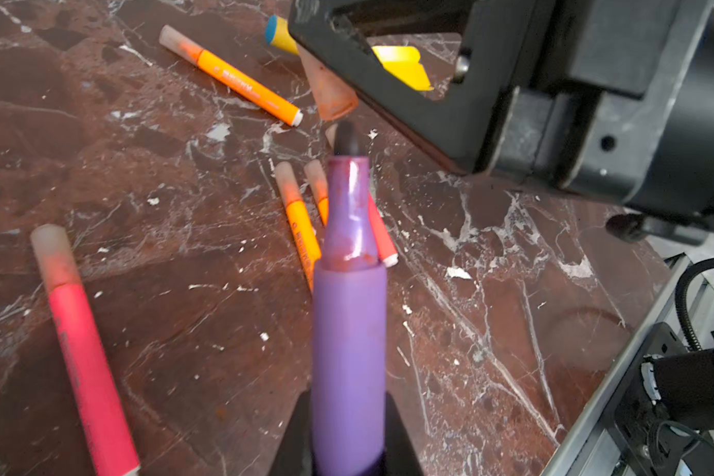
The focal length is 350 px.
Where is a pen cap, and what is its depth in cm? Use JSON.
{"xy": [50, 241], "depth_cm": 19.0}
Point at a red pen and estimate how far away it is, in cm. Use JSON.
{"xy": [98, 402], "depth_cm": 16.9}
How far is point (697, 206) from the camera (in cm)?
9.7
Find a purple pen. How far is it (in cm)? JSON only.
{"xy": [348, 276], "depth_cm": 6.3}
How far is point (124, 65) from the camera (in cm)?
27.8
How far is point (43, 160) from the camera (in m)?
0.22
